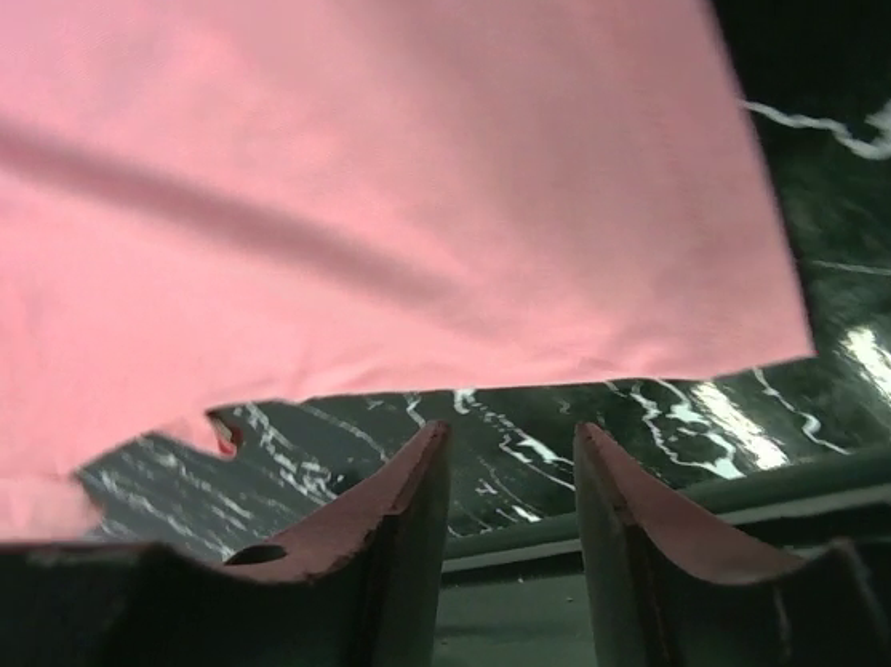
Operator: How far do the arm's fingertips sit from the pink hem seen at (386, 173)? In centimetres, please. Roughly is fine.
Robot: 8 cm
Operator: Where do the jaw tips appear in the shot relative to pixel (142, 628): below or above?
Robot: above
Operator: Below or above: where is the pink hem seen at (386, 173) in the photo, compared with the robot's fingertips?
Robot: above
